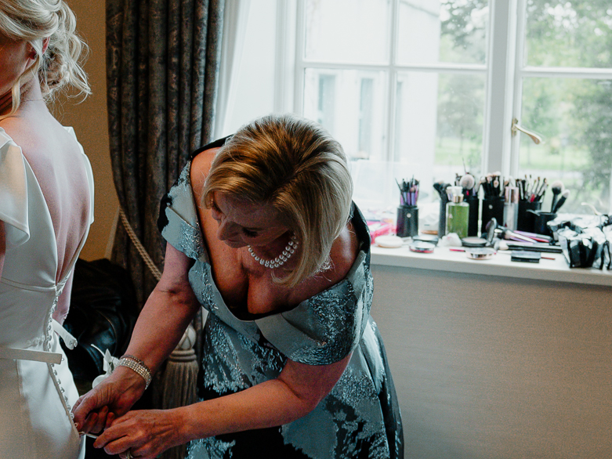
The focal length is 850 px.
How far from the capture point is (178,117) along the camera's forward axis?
7.80 feet

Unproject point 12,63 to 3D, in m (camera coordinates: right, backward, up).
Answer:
(-0.49, -1.47, 0.28)

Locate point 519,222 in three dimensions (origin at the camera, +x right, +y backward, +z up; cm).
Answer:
(62, -243, 2)

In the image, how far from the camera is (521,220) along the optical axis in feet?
7.95

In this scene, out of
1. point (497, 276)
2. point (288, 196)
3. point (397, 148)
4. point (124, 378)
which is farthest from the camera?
point (397, 148)

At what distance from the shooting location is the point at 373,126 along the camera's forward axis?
2725 millimetres

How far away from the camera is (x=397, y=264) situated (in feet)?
7.67

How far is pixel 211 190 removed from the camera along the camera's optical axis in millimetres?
1388

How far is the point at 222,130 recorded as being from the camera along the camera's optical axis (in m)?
2.47

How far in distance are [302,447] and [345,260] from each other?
35cm

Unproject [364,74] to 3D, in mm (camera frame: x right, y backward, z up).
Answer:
(192, -2714, 506)

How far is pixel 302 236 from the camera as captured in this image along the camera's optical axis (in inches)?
54.2

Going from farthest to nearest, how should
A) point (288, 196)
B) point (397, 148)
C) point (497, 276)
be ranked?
point (397, 148)
point (497, 276)
point (288, 196)

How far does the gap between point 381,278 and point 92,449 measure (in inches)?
37.3

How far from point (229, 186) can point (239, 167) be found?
34 mm

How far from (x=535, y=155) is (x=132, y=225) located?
3.97 feet

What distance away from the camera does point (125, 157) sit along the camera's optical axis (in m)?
2.46

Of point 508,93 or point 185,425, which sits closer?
point 185,425

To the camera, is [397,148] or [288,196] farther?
[397,148]

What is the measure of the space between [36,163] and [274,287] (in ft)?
1.44

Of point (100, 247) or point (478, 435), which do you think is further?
point (100, 247)

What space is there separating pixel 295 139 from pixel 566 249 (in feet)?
3.57

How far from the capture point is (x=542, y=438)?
7.37 ft
